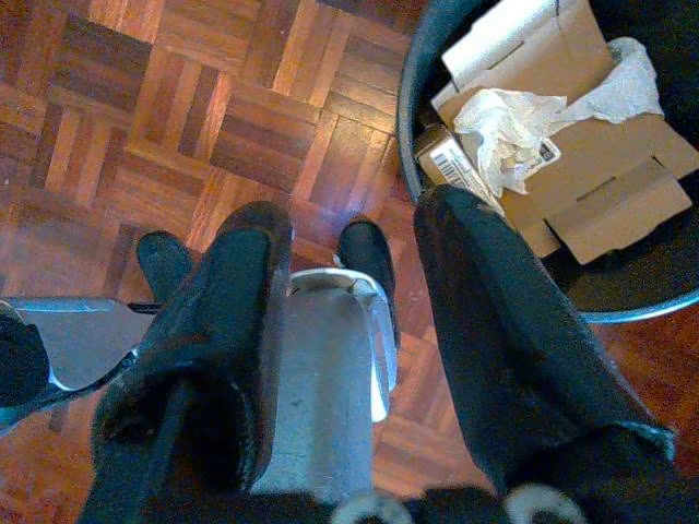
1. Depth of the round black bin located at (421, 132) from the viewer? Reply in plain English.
The depth of the round black bin located at (421, 132) is 50.6 cm.
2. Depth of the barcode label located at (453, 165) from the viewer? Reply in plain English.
The depth of the barcode label located at (453, 165) is 45.1 cm.
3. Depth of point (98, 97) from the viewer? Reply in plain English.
The depth of point (98, 97) is 63.8 cm.
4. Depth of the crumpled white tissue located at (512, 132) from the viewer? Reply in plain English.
The depth of the crumpled white tissue located at (512, 132) is 46.0 cm.
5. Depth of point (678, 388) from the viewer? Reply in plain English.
The depth of point (678, 388) is 68.3 cm.
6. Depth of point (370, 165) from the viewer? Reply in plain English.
The depth of point (370, 165) is 63.3 cm.
